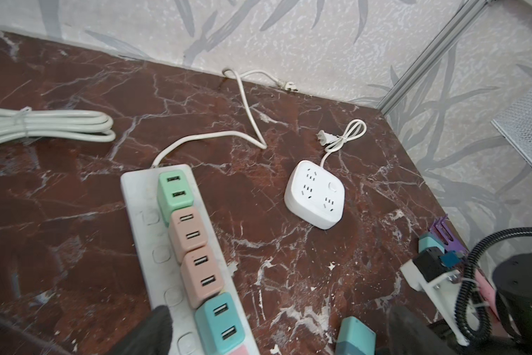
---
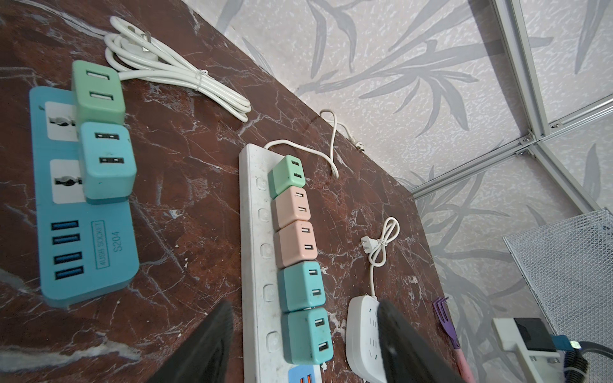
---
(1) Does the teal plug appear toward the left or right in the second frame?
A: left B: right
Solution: A
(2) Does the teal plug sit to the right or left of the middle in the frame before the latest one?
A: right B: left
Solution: A
